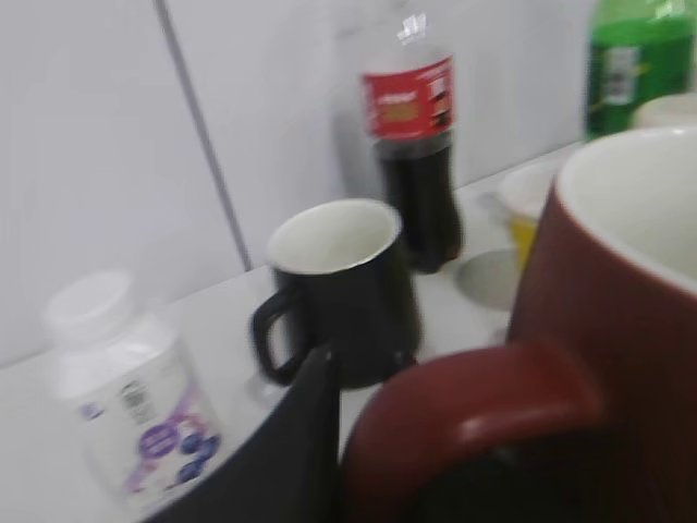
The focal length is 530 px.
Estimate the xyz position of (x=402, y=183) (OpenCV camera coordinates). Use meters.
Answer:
(0.038, -0.042, 0.380)

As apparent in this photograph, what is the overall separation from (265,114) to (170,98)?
0.233 ft

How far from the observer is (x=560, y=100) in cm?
53.4

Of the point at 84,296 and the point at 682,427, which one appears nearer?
the point at 682,427

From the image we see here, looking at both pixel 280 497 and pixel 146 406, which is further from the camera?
pixel 146 406

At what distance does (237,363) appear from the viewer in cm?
36.8

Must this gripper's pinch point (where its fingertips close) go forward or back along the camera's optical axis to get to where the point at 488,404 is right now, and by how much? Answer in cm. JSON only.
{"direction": "back", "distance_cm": 4.7}

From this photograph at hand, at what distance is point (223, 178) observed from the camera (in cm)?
42.9

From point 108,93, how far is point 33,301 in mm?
168

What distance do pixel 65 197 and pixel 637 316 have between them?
0.399 m

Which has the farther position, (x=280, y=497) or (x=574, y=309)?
(x=574, y=309)

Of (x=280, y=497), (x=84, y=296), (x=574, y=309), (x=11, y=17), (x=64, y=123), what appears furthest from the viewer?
(x=64, y=123)

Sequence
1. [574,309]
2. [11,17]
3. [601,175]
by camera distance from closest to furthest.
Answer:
[574,309]
[601,175]
[11,17]

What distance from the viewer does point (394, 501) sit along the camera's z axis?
0.073 meters

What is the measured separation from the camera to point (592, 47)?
33.1 centimetres

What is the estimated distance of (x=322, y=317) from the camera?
0.299 metres

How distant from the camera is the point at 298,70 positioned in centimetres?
41.7

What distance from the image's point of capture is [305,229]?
1.131ft

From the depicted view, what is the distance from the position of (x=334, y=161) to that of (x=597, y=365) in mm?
395

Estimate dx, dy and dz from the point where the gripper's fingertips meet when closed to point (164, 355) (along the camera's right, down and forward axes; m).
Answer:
(-0.087, 0.017, 0.128)

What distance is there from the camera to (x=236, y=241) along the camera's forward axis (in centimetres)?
45.6

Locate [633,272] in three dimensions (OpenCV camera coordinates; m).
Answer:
(0.039, 0.004, 0.074)

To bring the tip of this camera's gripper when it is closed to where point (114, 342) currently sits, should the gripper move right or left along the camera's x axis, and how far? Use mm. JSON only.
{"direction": "left", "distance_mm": 107}

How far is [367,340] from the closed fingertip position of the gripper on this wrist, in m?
0.191

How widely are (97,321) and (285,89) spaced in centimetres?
24.7

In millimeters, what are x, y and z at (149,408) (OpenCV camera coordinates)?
(-92, 77, 250)

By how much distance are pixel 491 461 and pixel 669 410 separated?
0.024 m
